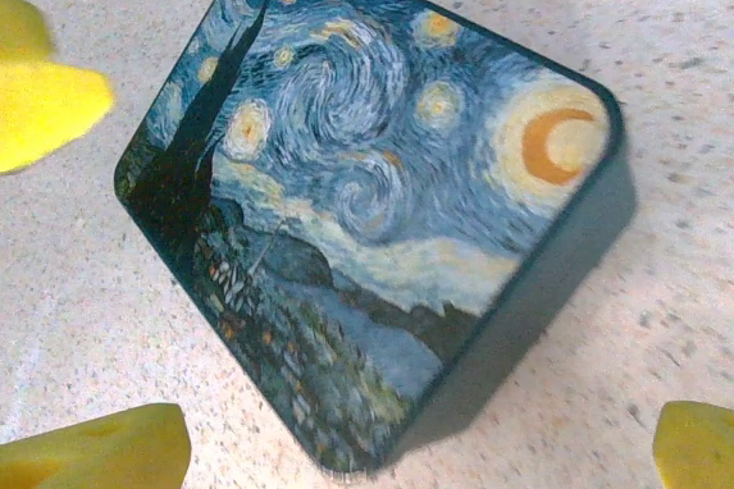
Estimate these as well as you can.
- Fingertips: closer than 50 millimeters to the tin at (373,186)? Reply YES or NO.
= NO
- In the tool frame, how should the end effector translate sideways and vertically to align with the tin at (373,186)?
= left 13 millimeters, up 21 millimeters
